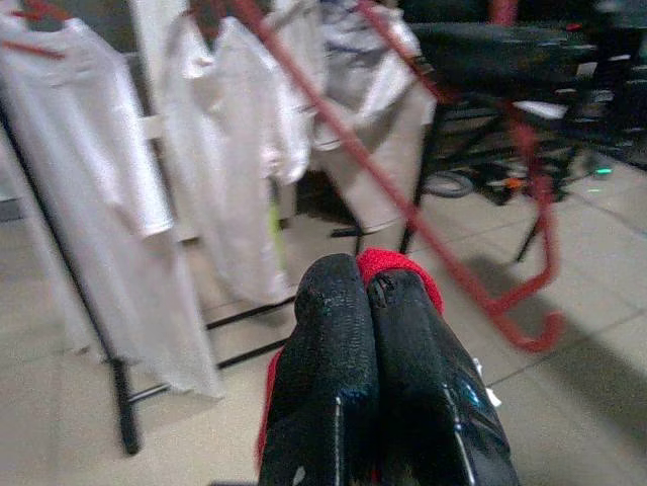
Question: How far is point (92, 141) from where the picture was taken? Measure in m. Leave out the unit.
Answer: 0.612

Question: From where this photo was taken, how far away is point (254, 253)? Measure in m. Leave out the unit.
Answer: 0.883

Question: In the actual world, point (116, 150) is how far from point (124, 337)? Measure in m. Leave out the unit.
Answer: 0.469

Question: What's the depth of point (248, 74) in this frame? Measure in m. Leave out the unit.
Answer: 0.670

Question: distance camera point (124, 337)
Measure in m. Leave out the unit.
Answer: 0.893

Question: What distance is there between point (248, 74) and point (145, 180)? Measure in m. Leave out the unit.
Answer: 0.243

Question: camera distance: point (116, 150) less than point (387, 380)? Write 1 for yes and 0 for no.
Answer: 0

